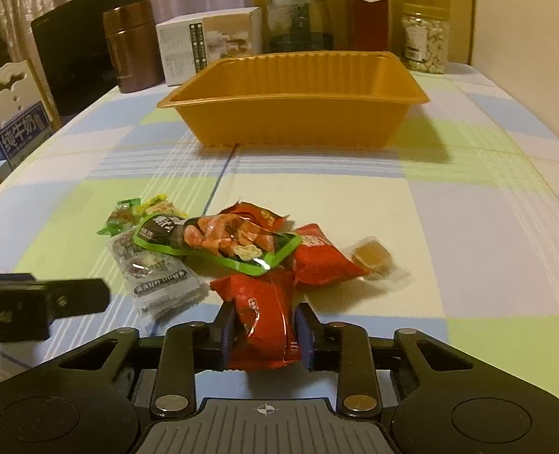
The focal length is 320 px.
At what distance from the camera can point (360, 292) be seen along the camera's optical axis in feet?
0.626

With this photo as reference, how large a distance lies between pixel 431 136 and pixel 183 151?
29.1cm

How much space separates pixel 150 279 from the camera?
7.33 inches

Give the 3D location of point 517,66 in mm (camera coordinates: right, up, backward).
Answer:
(445, 297, -417)

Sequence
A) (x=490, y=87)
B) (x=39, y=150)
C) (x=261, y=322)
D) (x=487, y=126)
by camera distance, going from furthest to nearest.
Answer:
(x=490, y=87) → (x=39, y=150) → (x=487, y=126) → (x=261, y=322)

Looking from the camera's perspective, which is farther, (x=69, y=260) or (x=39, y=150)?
(x=39, y=150)

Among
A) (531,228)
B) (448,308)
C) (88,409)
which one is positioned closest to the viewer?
(88,409)

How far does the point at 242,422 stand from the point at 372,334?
13.4 cm

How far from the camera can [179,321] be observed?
0.604ft

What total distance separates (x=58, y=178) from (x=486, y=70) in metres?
0.823

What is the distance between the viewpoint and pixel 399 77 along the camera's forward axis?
33.5cm

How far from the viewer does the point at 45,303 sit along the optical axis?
0.326 feet

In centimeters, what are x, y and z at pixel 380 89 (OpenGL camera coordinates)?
(14.5, 19.7, -41.5)

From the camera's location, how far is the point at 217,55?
52.9cm

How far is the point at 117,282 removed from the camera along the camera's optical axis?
8.37 inches

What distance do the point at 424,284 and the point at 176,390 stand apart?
17.3 centimetres

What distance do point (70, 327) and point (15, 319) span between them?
0.112 metres

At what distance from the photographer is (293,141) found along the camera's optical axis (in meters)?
0.331

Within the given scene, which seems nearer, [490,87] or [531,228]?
[531,228]

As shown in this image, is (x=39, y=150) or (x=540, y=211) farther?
(x=39, y=150)

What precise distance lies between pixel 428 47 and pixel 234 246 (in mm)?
579

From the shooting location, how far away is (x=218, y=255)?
0.175 m

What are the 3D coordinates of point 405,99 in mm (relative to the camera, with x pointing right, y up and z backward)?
(115, 115, -259)
